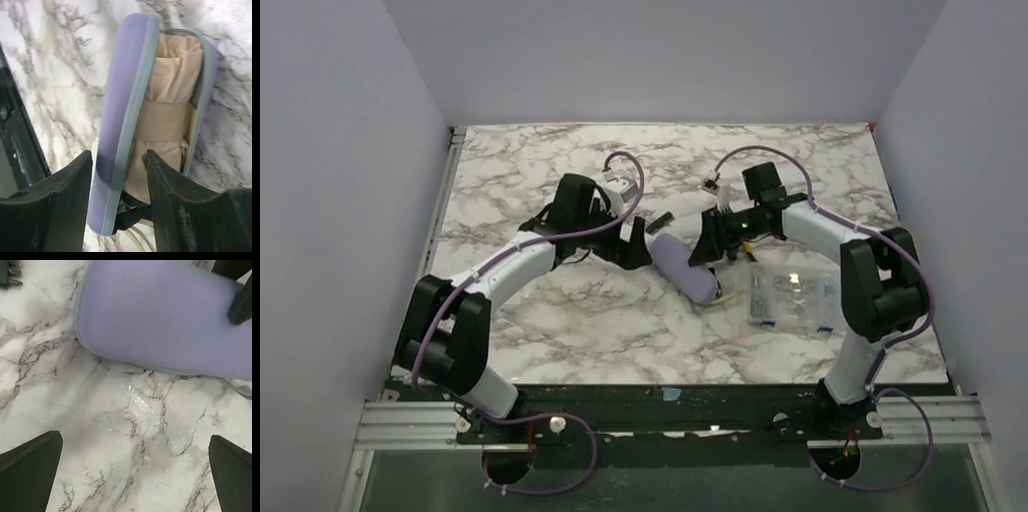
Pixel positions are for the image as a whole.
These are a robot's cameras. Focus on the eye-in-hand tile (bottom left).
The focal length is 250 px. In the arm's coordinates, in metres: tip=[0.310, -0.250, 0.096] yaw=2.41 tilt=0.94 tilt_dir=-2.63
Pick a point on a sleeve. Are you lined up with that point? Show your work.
Sleeve: at (181, 322)
Spot straight below the gripper: (100, 430)
Error right in the picture ≈ 0.038 m
Error up in the picture ≈ 0.076 m
Picture right, in the arm's axes = (cos(yaw), sin(yaw)) = (cos(2.41), sin(2.41)) = (-0.744, 0.668)
Picture up, in the arm's axes = (-sin(yaw), cos(yaw)) = (-0.668, -0.744)
Move = error right · picture right + error up · picture up = 0.038 · (-0.744, 0.668) + 0.076 · (-0.668, -0.744) = (-0.079, -0.031) m
New position = tip + move = (0.310, -0.250) + (-0.079, -0.031) = (0.231, -0.281) m
Distance to move = √((-0.079)² + (-0.031)²) = 0.085 m
Lined up (within 0.02 m)? 0.085 ≥ 0.02, so no
